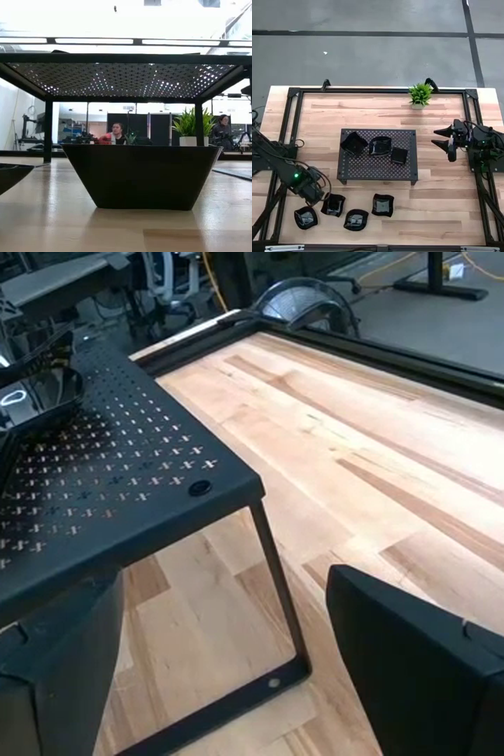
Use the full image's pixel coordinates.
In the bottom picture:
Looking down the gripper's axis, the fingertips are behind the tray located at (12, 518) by 0.097 m.
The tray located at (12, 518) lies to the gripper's left.
